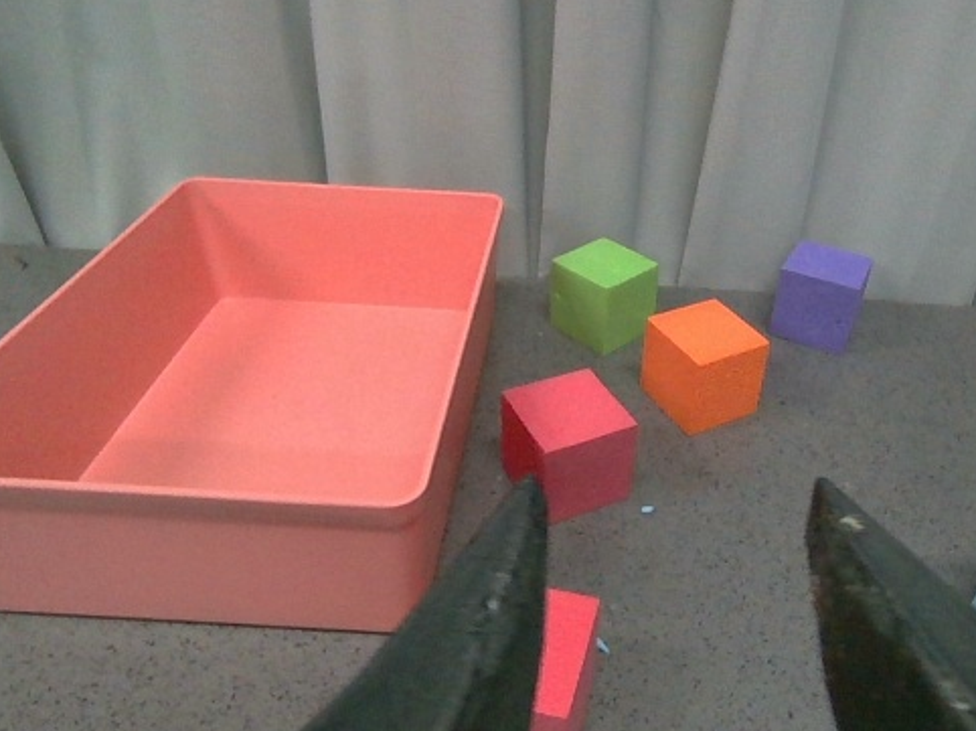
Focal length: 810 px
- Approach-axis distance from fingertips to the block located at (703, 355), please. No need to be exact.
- 377 millimetres
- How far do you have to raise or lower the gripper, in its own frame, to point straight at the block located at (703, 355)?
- down: 195 millimetres
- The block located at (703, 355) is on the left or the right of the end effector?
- right
